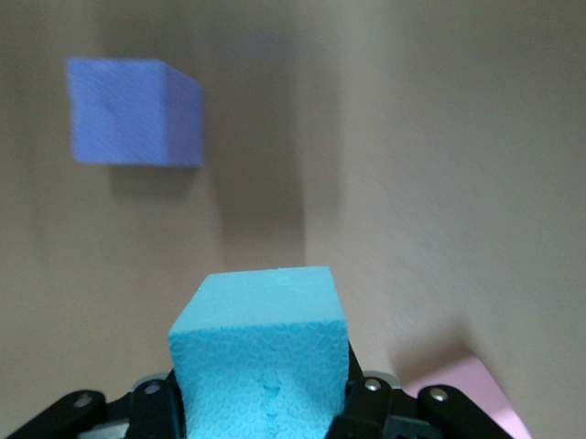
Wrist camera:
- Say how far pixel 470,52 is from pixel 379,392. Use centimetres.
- 22cm
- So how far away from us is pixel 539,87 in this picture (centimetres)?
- 23cm
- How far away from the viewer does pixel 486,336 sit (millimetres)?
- 256mm
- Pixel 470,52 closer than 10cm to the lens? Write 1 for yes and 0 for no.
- 0
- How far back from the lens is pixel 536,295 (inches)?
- 10in
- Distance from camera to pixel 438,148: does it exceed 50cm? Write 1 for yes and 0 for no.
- 0
